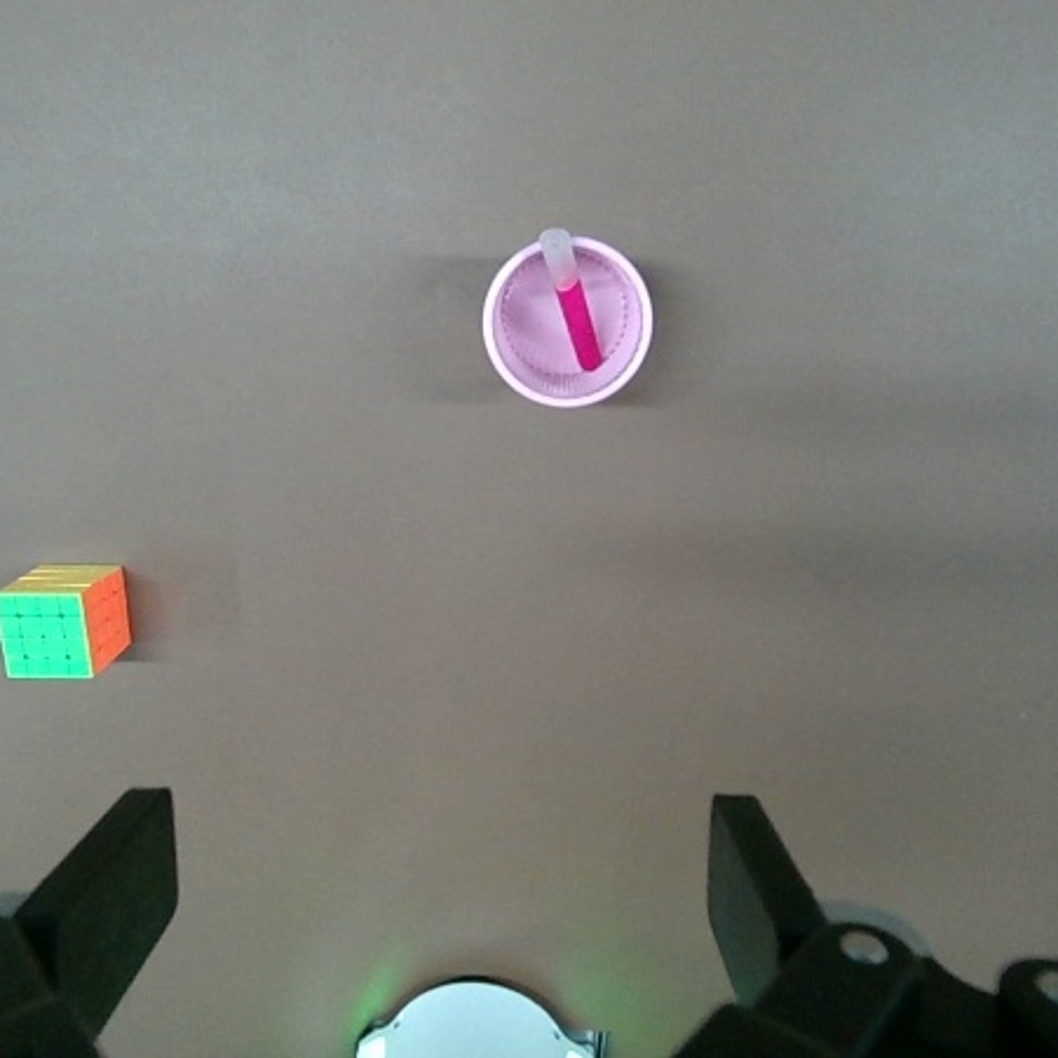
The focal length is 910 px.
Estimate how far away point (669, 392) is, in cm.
58.3
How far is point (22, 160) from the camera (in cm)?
56.8
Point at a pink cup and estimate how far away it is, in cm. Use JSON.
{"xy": [526, 336], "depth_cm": 57.5}
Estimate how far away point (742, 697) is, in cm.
63.1
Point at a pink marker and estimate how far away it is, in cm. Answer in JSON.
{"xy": [557, 249], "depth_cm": 46.5}
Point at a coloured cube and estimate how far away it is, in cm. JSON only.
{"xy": [62, 618], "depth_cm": 58.1}
